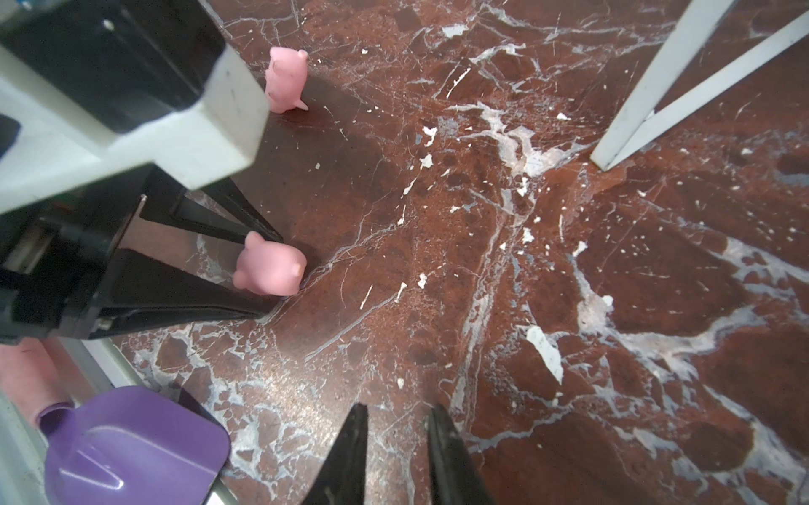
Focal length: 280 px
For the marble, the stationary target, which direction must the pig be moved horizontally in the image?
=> Right.
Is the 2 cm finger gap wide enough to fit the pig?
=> No.
